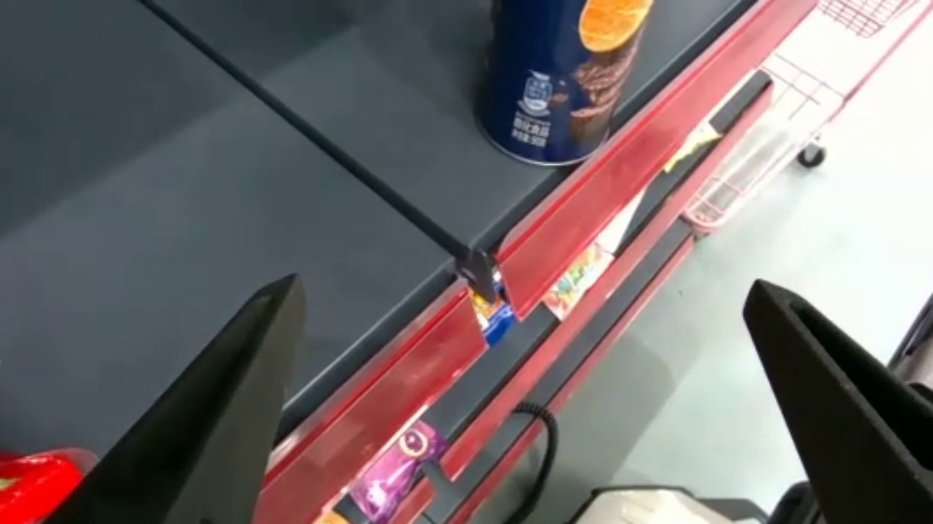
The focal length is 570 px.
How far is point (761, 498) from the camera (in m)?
1.183
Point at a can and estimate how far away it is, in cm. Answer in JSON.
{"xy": [563, 53], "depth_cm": 22.1}
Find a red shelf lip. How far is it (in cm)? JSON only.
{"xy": [566, 220], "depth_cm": 28.1}
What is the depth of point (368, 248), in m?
0.242
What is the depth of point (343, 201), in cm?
25.2
